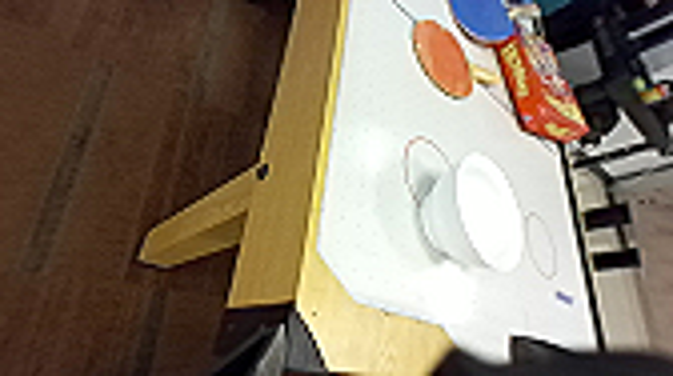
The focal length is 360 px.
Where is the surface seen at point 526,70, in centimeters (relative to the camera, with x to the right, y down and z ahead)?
(41.5, -25.9, 79.2)

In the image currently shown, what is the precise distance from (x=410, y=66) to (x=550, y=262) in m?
0.48

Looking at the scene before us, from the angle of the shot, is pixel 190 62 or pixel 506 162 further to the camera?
pixel 190 62

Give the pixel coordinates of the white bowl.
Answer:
(470, 214)

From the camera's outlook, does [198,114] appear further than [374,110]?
Yes

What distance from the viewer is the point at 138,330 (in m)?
0.91

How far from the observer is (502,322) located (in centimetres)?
54.4

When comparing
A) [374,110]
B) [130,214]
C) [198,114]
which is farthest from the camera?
[198,114]

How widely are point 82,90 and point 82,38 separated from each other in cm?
16.4

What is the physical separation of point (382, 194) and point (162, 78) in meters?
0.98

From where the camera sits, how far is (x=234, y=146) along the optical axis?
1.22m

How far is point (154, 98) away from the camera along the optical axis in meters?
1.10

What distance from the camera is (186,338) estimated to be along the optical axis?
972mm

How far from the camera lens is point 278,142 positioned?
1.543ft

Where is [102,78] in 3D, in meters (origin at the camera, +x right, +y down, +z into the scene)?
(-0.661, -0.312, 1.026)

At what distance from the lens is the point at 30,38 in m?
0.94

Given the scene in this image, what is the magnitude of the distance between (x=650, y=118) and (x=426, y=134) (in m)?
2.22

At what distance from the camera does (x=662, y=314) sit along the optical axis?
1.87 m
